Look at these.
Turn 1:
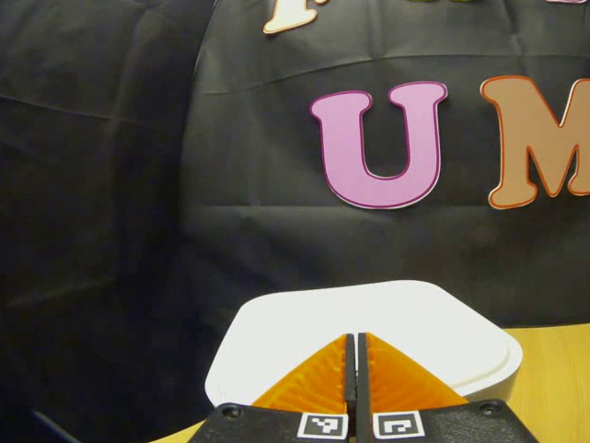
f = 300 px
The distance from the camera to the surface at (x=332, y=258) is 69.7 centimeters.
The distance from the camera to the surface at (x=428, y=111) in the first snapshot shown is 50.4 centimeters.
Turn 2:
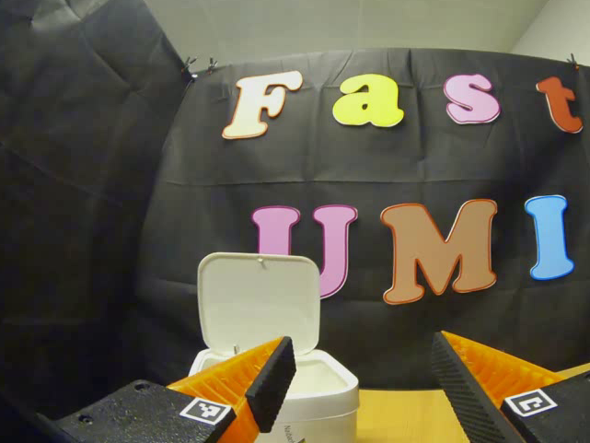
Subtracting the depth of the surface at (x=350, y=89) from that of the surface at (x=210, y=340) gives -44.8 centimeters.
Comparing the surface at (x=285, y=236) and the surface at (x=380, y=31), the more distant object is the surface at (x=380, y=31).
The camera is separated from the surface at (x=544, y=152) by 59.0 centimeters.
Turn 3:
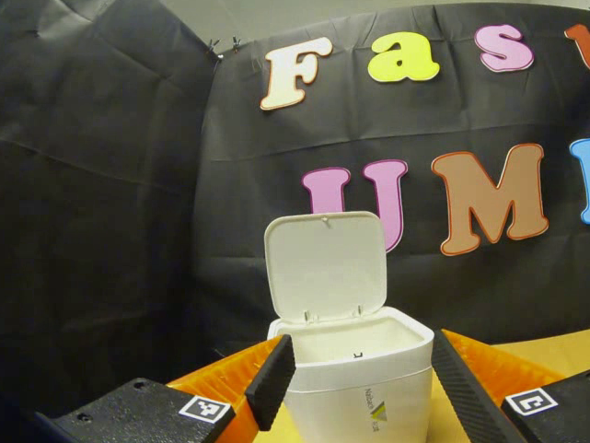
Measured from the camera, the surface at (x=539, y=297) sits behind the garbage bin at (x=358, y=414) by 27.6 centimeters.
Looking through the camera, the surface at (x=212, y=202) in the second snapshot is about 90.9 centimeters away.
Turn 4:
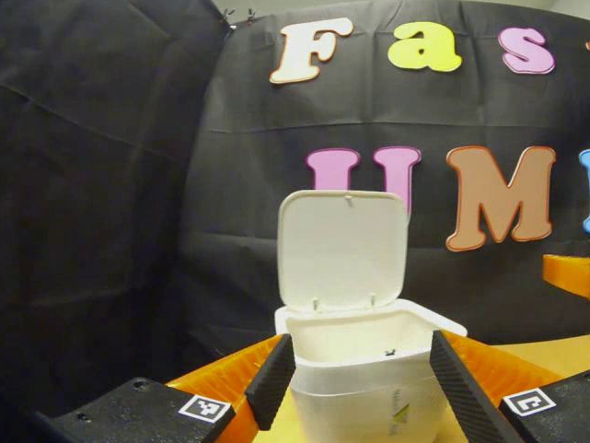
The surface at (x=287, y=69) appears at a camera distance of 84.0 centimeters.
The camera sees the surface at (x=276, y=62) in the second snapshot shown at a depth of 100.3 centimeters.
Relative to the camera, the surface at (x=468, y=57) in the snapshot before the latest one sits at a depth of 62.7 centimeters.
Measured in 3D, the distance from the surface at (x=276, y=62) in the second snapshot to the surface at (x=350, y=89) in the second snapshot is 37.3 centimeters.
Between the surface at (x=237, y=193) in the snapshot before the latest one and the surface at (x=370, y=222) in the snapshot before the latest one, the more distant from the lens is the surface at (x=237, y=193) in the snapshot before the latest one.
